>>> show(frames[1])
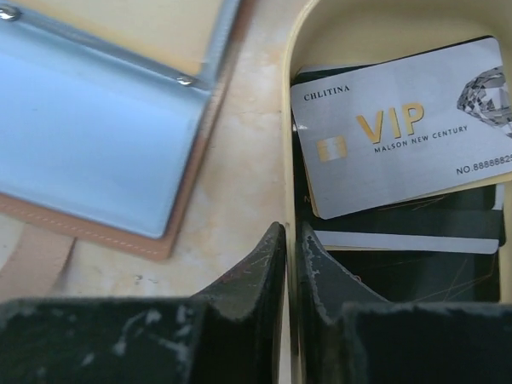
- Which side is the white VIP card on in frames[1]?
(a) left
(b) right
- (b) right
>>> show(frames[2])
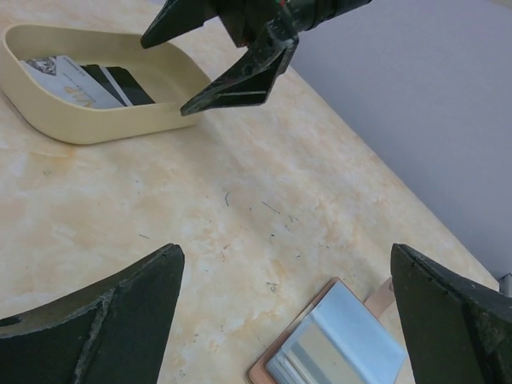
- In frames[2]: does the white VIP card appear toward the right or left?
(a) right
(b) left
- (b) left
